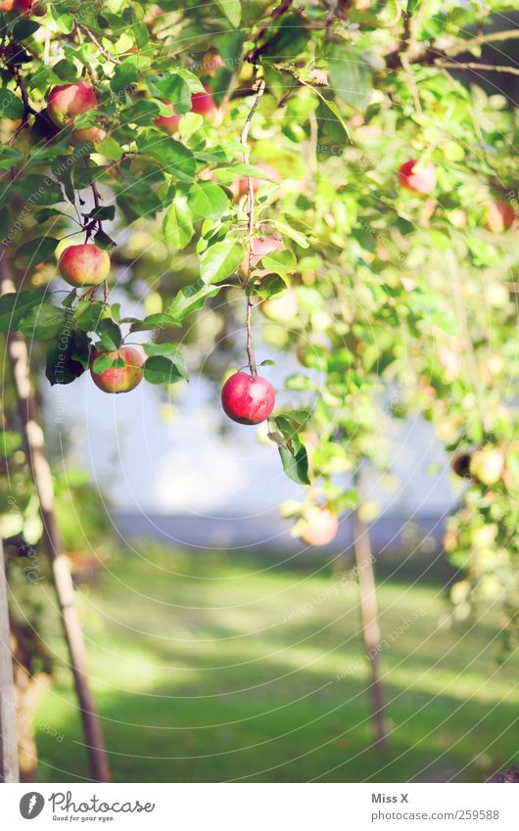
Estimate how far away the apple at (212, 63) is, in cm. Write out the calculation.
Endpoints: (202, 71), (220, 55)
Physical size ~ 2.8 cm
Size in pixels = sqrt((220 - 202)**2 + (71 - 55)**2) = 24 px
Focal length ~ 790 px
Depth = focal length * physical size / size in pixels = 790 * 2.8 / 24 = 92.2 cm
